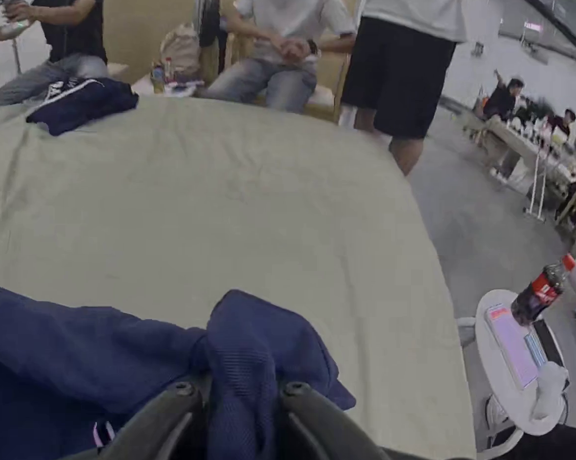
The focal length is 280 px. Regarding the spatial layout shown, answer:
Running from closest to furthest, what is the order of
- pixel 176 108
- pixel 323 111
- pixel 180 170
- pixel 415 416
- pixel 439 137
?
pixel 415 416 < pixel 180 170 < pixel 176 108 < pixel 323 111 < pixel 439 137

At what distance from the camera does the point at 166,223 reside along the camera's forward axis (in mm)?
391

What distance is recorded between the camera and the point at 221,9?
1268 millimetres

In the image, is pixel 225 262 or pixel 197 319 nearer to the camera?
pixel 197 319

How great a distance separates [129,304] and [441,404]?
0.40 metres

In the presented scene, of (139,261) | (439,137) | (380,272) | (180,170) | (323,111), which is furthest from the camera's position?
(439,137)

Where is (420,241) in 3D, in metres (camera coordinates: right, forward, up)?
(0.250, 0.500, -0.017)

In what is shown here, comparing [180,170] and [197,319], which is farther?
[180,170]

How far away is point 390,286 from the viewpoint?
398mm

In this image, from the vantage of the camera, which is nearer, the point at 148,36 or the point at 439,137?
the point at 148,36

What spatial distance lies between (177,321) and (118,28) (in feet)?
7.13

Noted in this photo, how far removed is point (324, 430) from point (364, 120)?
1341mm

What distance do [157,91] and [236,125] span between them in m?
0.96

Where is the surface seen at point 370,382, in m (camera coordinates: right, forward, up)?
(0.099, 0.278, -0.166)

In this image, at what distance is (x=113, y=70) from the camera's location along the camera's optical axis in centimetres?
120.1

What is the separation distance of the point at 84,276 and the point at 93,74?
3.704 feet

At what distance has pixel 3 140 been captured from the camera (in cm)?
52.5

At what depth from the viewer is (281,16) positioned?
103.8 centimetres

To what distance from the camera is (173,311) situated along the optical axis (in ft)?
0.95

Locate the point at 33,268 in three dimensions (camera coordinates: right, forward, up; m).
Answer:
(-0.342, 0.271, -0.046)

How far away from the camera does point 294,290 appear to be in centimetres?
35.3

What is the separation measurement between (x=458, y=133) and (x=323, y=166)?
4095 millimetres

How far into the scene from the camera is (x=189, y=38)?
1464 mm
